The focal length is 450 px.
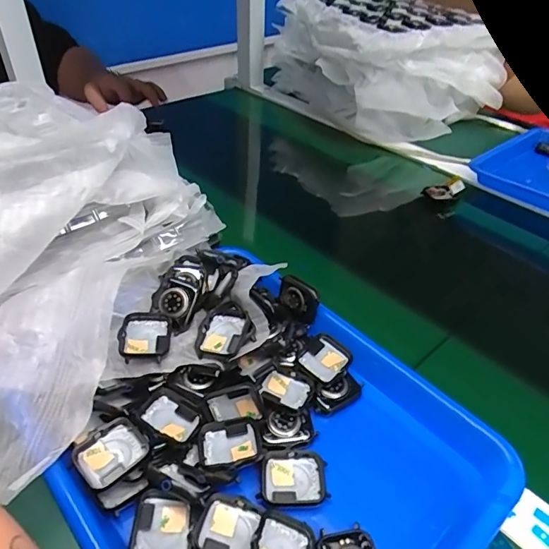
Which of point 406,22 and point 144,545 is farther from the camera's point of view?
point 406,22

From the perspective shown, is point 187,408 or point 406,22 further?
point 406,22

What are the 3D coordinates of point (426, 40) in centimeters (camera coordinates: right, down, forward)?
(23.4, -36.0, 69.8)

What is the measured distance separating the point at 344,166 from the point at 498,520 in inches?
24.25

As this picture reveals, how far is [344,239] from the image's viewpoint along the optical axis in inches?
41.79

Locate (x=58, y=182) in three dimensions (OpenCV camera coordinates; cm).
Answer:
(-17.3, -7.4, 36.4)

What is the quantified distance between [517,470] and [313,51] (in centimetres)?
71.2

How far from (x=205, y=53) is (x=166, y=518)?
137.8cm

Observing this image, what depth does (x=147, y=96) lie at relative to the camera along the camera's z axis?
0.79 meters

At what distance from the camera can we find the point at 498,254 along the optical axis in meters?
1.00

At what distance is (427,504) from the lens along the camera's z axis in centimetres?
31.1

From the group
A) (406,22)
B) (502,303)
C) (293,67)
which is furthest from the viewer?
(502,303)

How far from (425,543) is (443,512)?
2.5 cm

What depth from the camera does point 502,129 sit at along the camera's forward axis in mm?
832

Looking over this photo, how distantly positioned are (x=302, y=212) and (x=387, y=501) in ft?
2.55

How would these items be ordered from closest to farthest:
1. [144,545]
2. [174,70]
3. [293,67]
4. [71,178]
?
[144,545], [71,178], [293,67], [174,70]

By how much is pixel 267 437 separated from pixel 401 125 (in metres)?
0.61

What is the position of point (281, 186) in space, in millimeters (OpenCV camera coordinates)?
(15, -190, 984)

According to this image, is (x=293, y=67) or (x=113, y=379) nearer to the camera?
(x=113, y=379)

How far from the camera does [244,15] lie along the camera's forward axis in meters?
0.80

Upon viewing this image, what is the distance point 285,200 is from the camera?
1.01 metres

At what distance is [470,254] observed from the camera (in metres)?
1.04

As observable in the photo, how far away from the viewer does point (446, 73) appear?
743 millimetres
